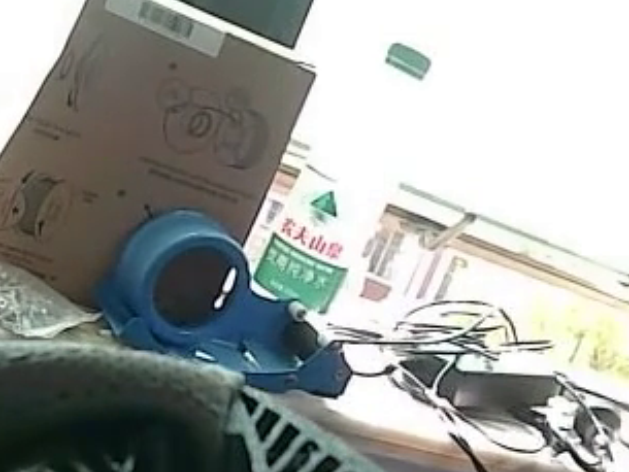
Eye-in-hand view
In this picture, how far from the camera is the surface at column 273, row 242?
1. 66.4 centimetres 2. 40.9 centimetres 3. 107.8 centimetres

1

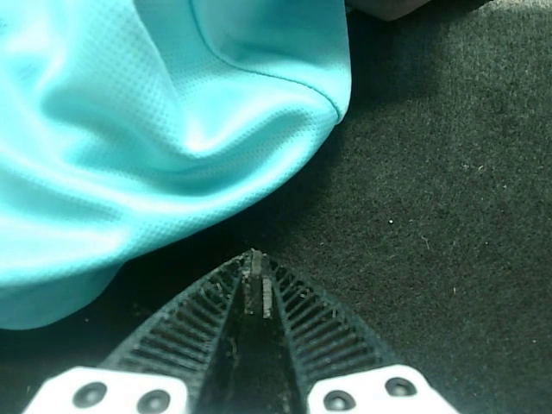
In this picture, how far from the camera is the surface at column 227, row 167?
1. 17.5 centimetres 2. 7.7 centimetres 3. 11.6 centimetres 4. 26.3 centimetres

3

